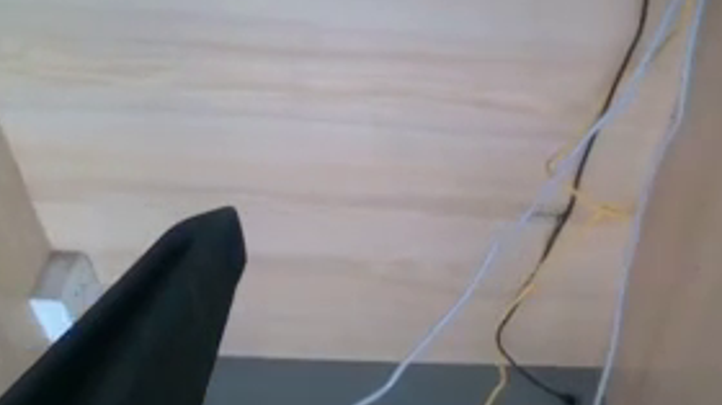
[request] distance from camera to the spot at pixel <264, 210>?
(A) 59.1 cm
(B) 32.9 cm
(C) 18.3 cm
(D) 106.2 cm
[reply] (D) 106.2 cm
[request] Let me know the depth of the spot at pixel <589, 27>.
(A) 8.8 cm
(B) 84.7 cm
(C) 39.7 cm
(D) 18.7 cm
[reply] (B) 84.7 cm
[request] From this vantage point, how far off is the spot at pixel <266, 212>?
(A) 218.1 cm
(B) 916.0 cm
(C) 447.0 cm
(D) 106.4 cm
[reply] (D) 106.4 cm
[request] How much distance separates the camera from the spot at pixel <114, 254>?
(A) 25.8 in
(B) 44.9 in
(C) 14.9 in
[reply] (B) 44.9 in
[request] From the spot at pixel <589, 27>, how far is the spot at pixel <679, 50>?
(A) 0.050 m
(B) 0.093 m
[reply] (B) 0.093 m
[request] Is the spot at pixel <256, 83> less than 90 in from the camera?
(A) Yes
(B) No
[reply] (A) Yes
